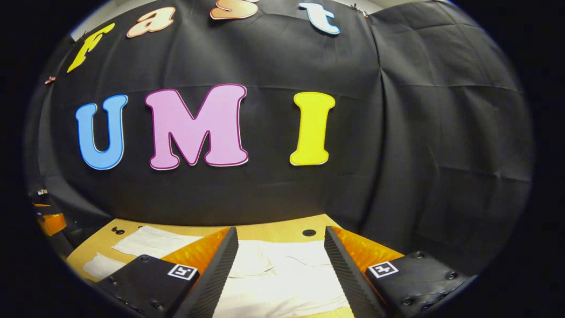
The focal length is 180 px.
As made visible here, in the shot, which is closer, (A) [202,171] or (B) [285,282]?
(B) [285,282]

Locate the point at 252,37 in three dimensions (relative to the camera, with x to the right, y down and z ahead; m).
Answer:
(-0.119, -0.582, 0.551)

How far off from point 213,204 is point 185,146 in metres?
0.285

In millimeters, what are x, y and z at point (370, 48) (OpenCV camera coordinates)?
(578, -796, 783)

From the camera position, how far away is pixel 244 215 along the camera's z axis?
2.265 ft

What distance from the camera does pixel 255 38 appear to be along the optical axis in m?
0.556

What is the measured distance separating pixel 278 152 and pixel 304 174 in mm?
168

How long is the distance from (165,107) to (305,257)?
76.7 cm

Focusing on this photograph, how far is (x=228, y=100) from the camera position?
587mm

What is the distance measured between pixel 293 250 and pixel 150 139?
2.286 feet

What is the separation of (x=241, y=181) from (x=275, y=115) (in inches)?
12.86

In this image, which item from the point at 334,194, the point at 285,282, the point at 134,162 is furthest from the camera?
the point at 334,194

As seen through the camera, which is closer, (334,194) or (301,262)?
(301,262)

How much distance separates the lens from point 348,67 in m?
0.734

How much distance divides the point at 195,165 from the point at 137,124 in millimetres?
323

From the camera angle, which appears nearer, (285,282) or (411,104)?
(285,282)

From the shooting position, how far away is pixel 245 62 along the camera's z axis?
0.578 m

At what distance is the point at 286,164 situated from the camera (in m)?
0.712

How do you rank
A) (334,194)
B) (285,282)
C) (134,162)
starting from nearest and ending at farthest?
(285,282) < (134,162) < (334,194)

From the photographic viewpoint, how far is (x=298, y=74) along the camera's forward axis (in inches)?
25.40

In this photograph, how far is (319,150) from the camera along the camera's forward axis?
0.723 meters

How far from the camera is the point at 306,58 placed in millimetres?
644

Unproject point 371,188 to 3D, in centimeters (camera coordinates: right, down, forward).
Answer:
(51.8, 19.9, 89.2)
